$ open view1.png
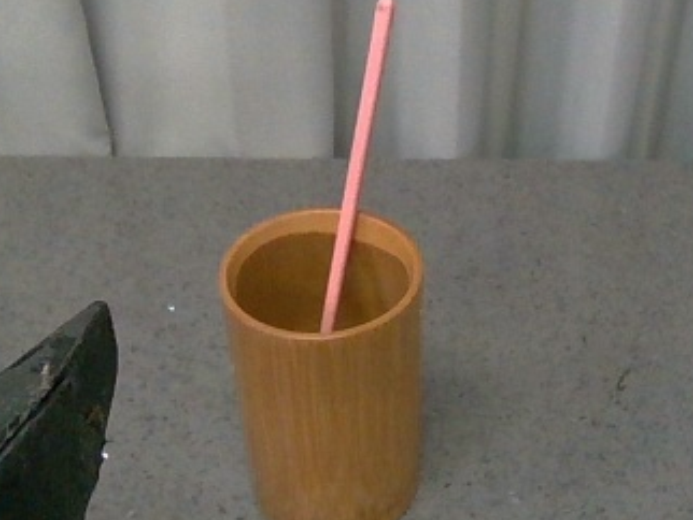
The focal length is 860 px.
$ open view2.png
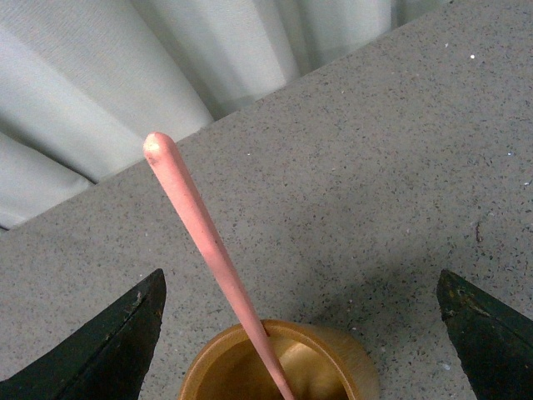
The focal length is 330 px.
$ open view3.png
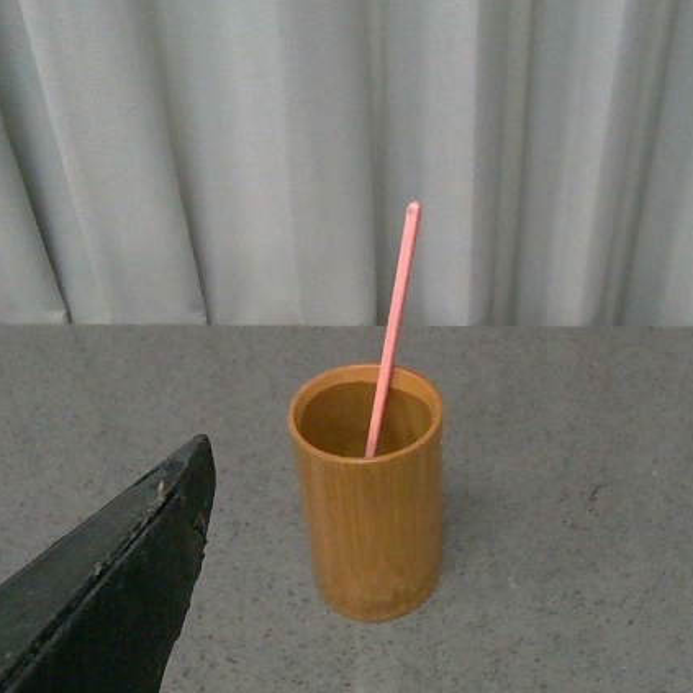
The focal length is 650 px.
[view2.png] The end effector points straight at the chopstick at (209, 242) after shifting 2.5 centimetres left and 0.9 centimetres up.
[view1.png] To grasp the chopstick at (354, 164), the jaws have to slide left.
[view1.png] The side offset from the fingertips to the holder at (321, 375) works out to 3.1 centimetres left.
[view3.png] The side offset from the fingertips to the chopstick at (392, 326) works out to 2.2 centimetres left.
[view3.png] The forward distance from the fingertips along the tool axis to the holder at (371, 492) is 15.9 centimetres.
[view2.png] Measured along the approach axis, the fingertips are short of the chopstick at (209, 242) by 0.7 centimetres.
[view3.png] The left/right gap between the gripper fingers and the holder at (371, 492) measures 3.1 centimetres left.
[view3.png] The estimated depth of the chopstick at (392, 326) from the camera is 36.9 centimetres.
